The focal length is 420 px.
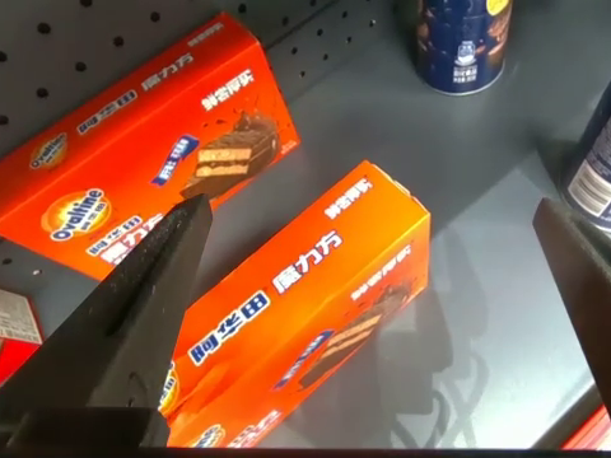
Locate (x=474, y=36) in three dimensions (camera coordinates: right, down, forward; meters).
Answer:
(0.111, -0.127, 0.264)

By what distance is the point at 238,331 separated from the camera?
0.541 feet

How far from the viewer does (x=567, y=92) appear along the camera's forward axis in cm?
29.1

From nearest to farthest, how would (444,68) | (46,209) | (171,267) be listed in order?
(171,267)
(46,209)
(444,68)

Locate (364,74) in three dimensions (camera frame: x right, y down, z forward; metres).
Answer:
(0.049, -0.125, 0.332)

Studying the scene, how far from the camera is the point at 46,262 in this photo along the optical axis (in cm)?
31.1

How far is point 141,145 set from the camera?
23.8cm

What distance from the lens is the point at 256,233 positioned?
0.960 feet

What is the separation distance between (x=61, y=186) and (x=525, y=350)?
10.59 inches

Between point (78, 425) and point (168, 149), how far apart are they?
0.205 m

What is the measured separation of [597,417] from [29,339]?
1.148ft

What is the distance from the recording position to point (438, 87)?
30.6 centimetres

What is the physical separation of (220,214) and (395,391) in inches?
6.64

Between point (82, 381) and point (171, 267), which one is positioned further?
point (171, 267)

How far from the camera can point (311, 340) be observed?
18.1 centimetres

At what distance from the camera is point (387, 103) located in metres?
0.317

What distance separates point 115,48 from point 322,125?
0.477 ft

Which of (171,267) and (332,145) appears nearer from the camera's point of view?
(171,267)

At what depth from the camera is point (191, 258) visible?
0.111 metres

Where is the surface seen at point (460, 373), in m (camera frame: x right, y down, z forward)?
(0.089, 0.082, 0.228)

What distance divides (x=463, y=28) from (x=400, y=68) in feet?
0.233

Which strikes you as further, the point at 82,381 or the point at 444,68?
the point at 444,68

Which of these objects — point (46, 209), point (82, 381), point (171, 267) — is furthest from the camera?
point (46, 209)
